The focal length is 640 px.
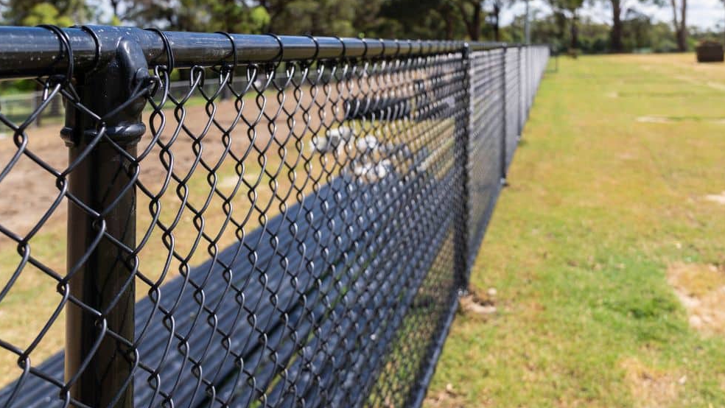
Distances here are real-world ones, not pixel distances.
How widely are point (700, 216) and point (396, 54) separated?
4838 mm

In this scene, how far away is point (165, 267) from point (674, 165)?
892 cm

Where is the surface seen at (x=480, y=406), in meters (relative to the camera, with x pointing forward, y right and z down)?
(3.18, 0.59, 1.01)

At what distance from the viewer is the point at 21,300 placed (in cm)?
466

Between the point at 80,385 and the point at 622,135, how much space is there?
38.3 ft

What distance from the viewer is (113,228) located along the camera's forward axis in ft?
3.60

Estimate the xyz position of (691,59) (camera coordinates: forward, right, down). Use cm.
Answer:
(4282, 2201, -969)

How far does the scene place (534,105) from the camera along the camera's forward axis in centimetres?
1727

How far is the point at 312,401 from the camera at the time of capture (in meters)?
2.12

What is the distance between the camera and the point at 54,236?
625cm

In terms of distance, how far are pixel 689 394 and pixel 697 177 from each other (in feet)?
18.3

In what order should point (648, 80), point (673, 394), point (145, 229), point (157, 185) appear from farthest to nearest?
point (648, 80) → point (157, 185) → point (145, 229) → point (673, 394)

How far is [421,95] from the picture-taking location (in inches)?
121

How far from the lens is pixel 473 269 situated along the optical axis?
493 cm

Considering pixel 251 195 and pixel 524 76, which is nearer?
pixel 251 195

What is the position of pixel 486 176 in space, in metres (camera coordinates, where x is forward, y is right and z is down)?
(5.88, 1.14, -0.25)

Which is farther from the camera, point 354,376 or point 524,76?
point 524,76

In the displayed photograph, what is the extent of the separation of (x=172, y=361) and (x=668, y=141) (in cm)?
1031

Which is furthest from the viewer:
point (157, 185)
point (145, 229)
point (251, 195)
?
point (157, 185)

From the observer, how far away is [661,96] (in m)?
19.0

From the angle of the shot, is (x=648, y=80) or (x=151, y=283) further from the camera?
(x=648, y=80)

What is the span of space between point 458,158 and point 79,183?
3.19 meters

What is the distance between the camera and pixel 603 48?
229 ft
